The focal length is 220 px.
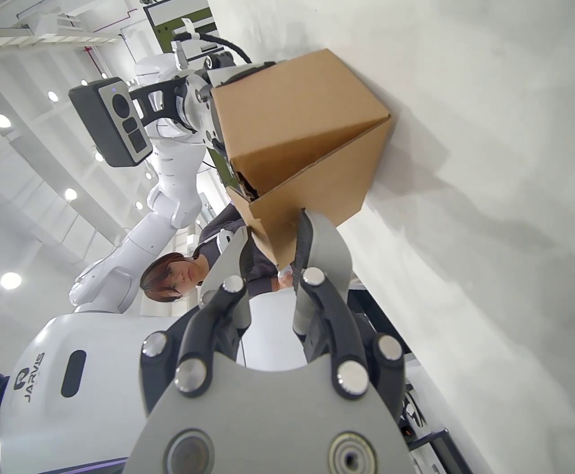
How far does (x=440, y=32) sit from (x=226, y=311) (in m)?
0.12

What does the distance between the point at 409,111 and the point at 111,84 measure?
210mm

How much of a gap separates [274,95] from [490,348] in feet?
0.59

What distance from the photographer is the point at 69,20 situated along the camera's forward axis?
4162 millimetres

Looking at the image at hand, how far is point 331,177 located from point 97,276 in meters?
0.59

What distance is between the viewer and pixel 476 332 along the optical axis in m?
0.11

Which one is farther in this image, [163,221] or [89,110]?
[163,221]

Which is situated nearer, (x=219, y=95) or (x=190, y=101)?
(x=219, y=95)

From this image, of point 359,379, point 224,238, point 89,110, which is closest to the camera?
point 359,379

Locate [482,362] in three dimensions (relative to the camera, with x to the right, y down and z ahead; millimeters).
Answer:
(117, 78, 111)

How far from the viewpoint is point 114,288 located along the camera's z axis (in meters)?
0.50

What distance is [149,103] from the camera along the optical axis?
8.77 inches

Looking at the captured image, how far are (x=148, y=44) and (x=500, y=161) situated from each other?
26.525 feet

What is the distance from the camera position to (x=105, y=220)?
5.28 m

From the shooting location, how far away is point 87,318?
38.3 cm

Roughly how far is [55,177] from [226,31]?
6260 millimetres

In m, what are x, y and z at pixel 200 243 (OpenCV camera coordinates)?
(-0.369, 0.077, 0.990)

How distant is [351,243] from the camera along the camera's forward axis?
0.26 metres

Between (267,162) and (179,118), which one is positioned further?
(179,118)

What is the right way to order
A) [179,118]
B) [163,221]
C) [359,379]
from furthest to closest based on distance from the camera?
[163,221] → [179,118] → [359,379]

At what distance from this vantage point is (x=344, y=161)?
4.37 inches

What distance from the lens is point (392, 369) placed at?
6.1 centimetres

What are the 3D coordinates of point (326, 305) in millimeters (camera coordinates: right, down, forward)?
(16, 27, 73)
